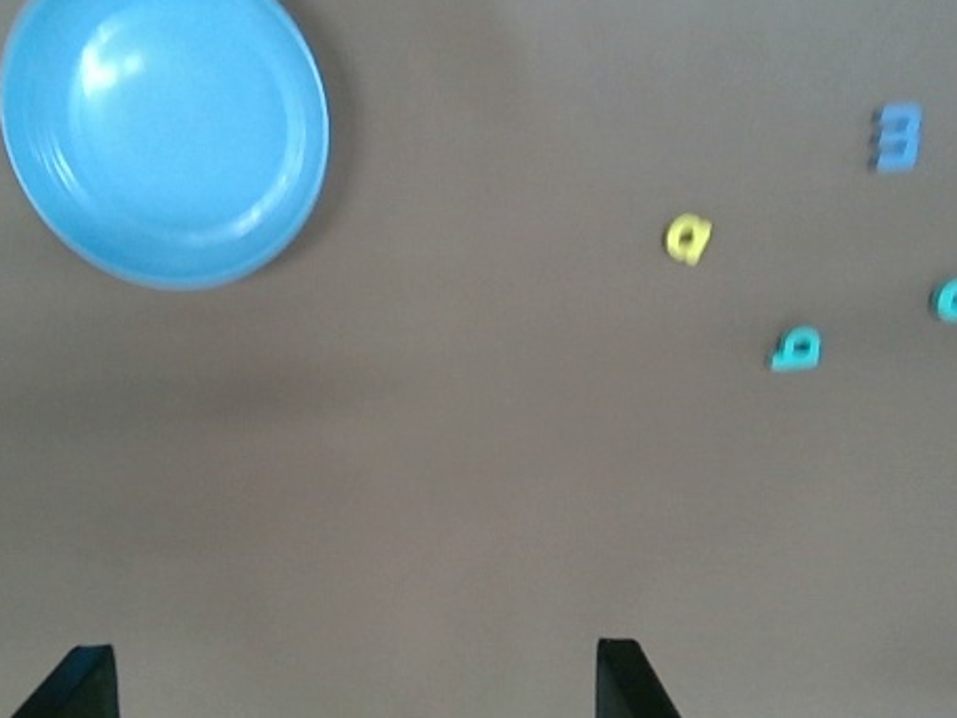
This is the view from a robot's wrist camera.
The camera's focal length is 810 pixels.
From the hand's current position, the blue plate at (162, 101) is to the left.
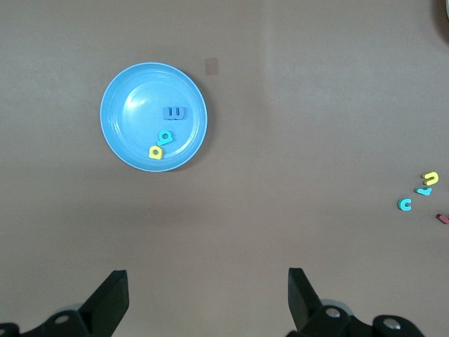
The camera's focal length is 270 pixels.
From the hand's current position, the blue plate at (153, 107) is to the left.
